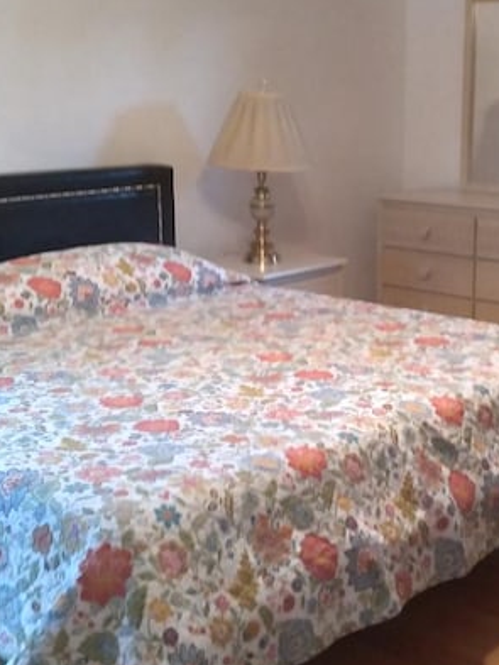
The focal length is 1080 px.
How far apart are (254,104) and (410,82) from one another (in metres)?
1.51

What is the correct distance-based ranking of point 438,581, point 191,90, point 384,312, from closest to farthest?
point 438,581
point 384,312
point 191,90

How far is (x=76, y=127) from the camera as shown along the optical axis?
4.07 meters

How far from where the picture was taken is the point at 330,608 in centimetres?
220

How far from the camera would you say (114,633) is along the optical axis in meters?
1.90

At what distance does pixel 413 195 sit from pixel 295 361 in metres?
2.33

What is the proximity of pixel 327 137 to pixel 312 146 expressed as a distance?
11 cm

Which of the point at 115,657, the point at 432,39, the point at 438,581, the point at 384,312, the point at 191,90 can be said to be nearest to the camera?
the point at 115,657

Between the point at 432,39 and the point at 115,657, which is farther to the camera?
the point at 432,39

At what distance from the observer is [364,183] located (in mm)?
5341

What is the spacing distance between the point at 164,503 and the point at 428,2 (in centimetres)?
393

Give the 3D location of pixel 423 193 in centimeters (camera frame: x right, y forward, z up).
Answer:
(84, 512, 67)

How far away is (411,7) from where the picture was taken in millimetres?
5337

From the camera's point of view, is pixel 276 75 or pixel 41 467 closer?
pixel 41 467

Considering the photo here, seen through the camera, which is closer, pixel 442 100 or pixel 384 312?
pixel 384 312

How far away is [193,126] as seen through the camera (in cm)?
448

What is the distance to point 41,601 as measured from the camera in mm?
1968

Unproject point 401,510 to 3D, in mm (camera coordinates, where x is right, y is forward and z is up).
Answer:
(339, 2381, -393)

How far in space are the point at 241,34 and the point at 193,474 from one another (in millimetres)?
2902

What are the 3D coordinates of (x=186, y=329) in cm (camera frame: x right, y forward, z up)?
(-19, 331, 1)

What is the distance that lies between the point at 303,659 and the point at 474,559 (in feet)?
1.93

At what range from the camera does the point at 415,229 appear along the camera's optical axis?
497cm

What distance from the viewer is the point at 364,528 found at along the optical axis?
228 centimetres
